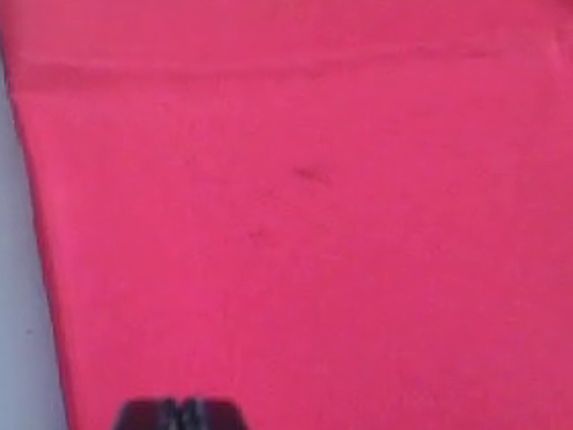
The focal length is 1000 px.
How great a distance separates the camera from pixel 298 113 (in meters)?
0.327

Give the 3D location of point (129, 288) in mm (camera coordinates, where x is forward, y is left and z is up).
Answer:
(289, 46, -21)

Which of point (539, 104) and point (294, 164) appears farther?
point (539, 104)

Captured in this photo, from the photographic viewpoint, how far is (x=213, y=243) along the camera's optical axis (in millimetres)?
304

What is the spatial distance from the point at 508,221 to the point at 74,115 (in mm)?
146

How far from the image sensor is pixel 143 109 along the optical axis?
1.004 ft

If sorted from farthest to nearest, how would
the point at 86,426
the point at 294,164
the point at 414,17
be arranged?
the point at 414,17, the point at 294,164, the point at 86,426

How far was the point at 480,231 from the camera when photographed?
335 mm

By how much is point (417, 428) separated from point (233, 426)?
0.688ft

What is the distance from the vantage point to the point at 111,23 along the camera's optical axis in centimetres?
30.9

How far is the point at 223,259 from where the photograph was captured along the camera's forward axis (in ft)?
0.998

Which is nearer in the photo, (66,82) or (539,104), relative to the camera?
(66,82)

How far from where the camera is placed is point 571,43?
14.55 inches

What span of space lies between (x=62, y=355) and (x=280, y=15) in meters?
0.134

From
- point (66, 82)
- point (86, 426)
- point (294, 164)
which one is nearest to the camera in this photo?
point (86, 426)

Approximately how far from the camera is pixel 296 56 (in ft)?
1.089

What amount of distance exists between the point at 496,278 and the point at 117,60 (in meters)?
0.139

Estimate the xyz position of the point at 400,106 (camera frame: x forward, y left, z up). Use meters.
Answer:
(0.341, -0.038, 0.036)

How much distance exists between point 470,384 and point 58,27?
167mm

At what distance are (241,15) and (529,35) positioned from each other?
0.106 m

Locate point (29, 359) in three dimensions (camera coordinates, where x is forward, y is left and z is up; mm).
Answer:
(285, 74, -42)

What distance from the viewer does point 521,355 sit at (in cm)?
32.6

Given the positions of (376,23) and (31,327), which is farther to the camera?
(376,23)
